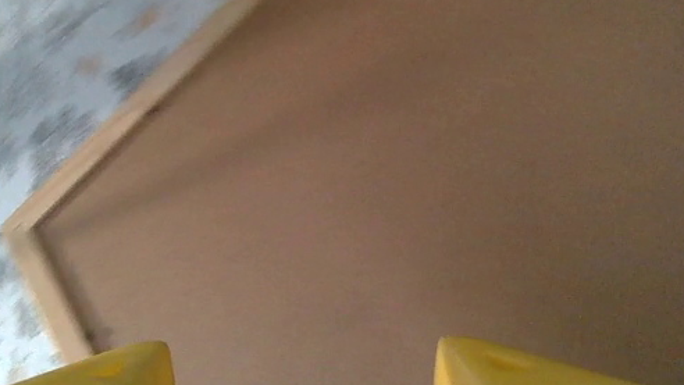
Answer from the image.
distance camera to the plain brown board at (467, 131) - 0.206 meters
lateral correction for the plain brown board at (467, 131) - right
